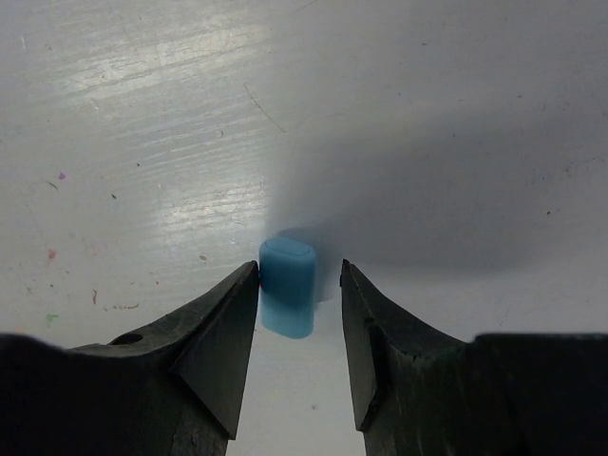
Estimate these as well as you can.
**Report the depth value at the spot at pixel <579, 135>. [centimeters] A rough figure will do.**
Looks like 13 cm.

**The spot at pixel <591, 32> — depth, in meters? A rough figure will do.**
Approximately 0.12 m.

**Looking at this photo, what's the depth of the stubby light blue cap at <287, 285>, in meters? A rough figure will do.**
0.15 m or so.

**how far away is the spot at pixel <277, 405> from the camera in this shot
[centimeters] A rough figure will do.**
20 cm or so.

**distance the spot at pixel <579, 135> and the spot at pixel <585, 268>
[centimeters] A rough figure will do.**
Just about 6 cm.

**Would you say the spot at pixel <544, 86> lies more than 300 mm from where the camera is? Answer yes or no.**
No.

